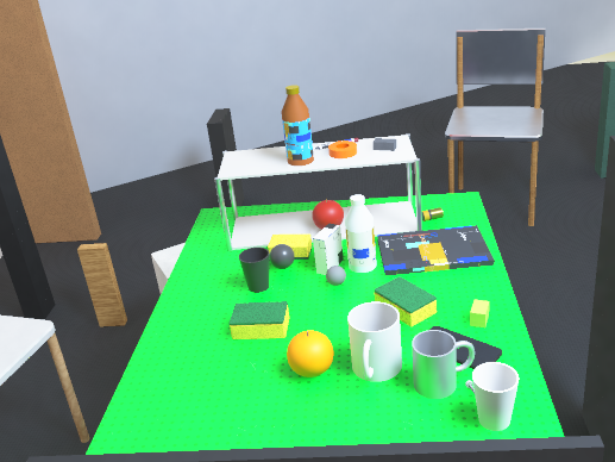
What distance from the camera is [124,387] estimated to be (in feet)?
4.111

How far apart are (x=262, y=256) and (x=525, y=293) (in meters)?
1.621

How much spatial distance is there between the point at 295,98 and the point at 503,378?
776 mm

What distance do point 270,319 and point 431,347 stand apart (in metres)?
0.319

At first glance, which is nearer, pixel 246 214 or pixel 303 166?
pixel 303 166

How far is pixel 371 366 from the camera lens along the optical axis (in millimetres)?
1175

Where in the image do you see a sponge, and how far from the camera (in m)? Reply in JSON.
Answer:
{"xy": [295, 243], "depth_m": 1.581}

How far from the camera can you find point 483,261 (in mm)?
1473

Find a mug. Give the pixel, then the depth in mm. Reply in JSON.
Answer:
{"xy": [375, 345], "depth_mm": 1153}

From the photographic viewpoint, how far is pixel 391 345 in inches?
45.82

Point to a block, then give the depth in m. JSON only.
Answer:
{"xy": [479, 313], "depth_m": 1.276}

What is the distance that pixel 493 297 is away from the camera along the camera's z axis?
4.504ft

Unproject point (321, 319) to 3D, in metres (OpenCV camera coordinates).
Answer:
(0.029, 0.176, 1.369)

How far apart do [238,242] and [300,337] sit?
1.733 ft

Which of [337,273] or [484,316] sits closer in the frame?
[484,316]

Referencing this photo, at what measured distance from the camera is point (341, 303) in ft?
4.636

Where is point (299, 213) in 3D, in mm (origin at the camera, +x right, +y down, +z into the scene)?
(-21, -45, 1785)

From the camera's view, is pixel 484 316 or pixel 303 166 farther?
pixel 303 166

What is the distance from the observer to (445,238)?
157.5 centimetres

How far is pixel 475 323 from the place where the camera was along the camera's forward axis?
1.290 metres
